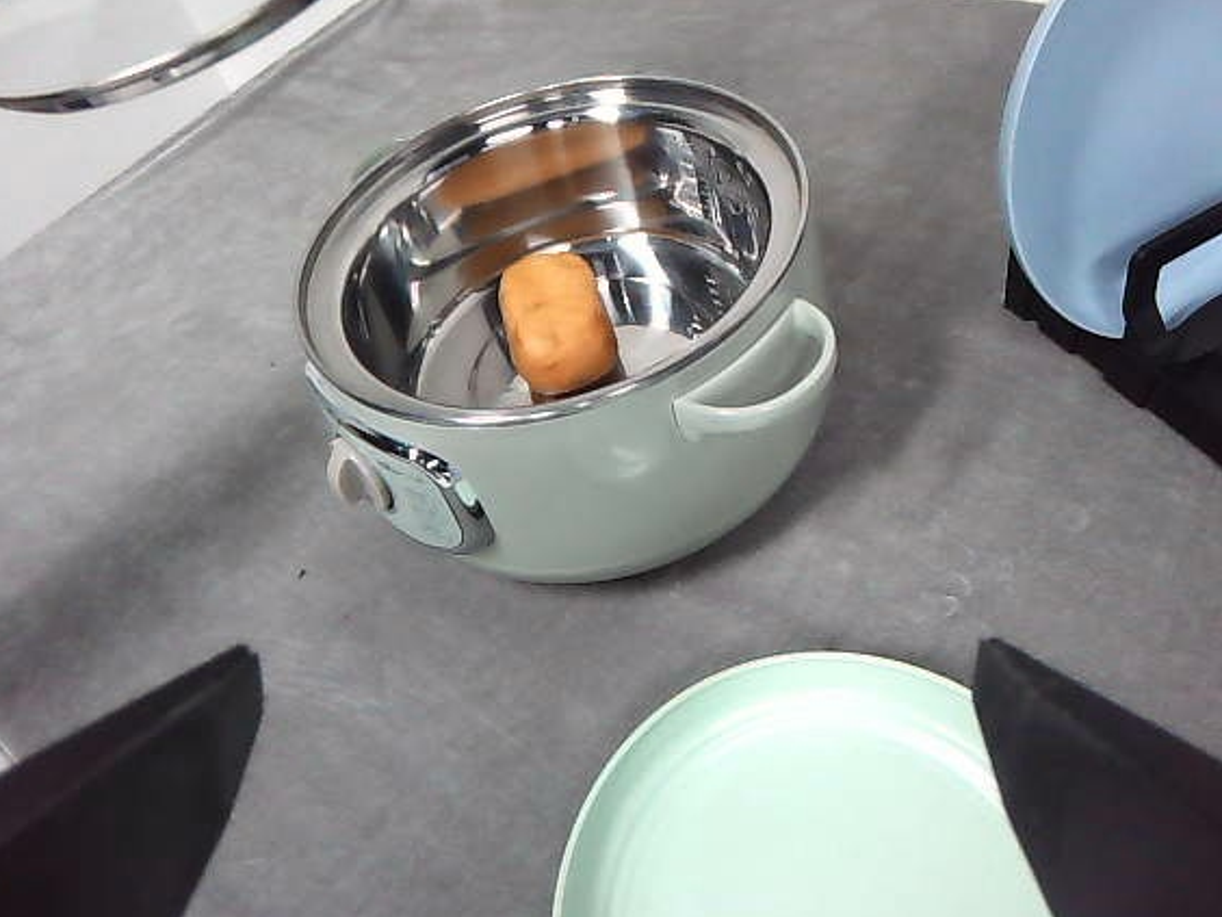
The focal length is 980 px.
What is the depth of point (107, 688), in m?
0.502
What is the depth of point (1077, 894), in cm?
9.4
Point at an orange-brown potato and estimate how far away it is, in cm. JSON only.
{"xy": [564, 345], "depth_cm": 45.7}
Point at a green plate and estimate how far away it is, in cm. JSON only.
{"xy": [804, 809], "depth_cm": 38.2}
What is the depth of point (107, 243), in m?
0.780
